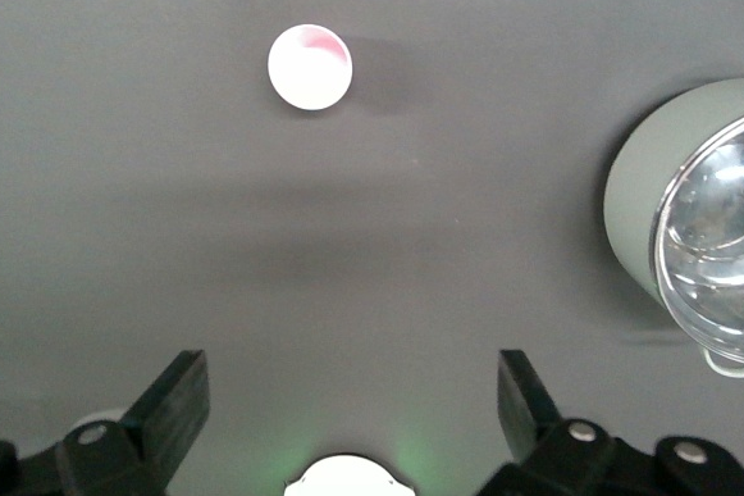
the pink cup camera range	517 millimetres.
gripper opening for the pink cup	85 millimetres.
